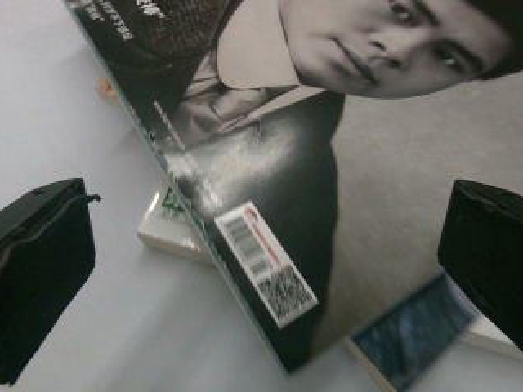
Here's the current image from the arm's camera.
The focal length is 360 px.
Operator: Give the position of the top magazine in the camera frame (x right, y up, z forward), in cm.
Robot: (2.6, 1.2, 13.0)
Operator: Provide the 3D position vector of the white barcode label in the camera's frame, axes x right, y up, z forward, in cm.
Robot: (1.2, -2.9, 10.8)
